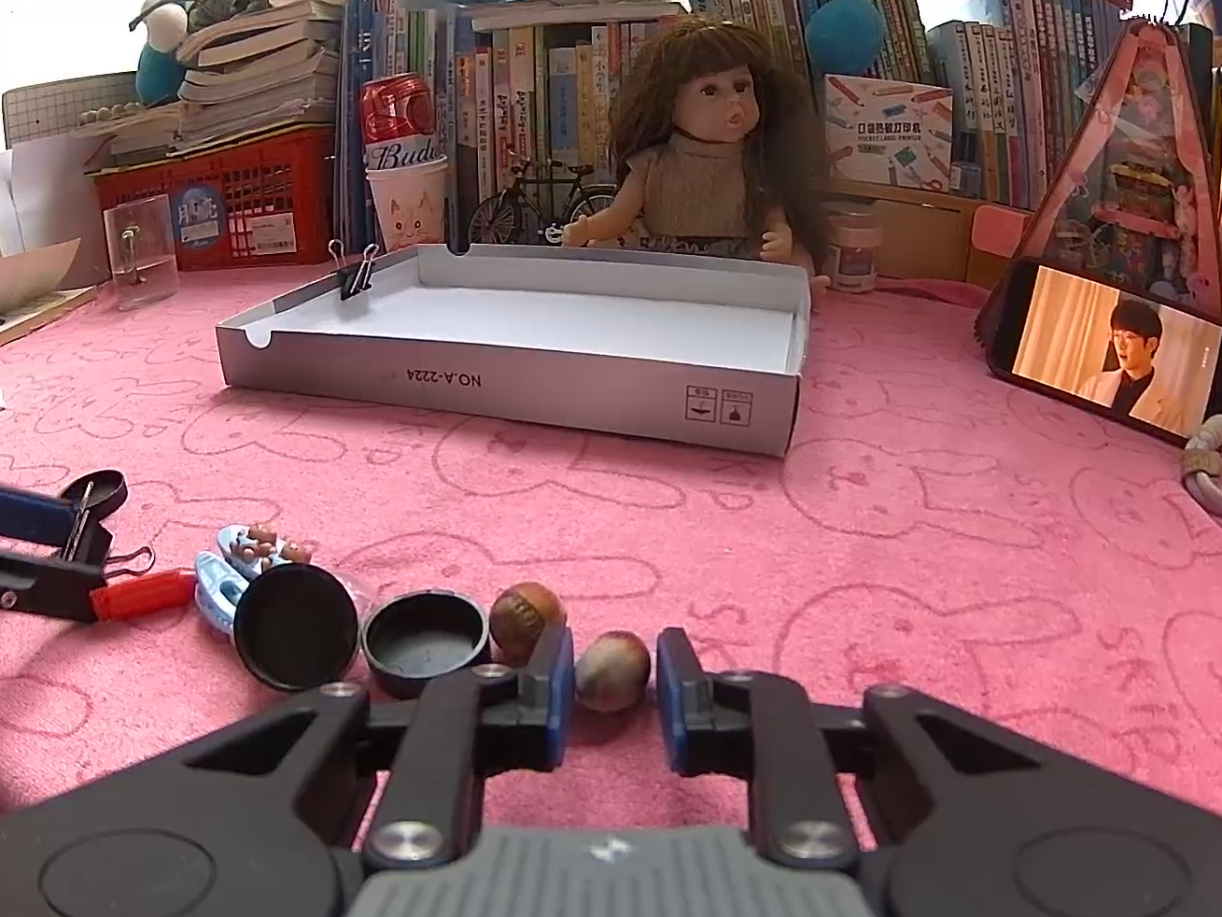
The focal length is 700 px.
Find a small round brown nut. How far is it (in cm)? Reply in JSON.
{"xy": [520, 614], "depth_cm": 17.3}
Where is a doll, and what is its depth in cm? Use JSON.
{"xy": [717, 138], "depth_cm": 48.9}
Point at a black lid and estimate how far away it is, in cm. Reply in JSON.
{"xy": [297, 614], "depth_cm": 16.6}
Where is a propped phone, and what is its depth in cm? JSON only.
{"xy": [1132, 358], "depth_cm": 32.2}
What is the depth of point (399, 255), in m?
0.50
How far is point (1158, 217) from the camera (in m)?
0.31
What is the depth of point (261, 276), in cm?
62.7
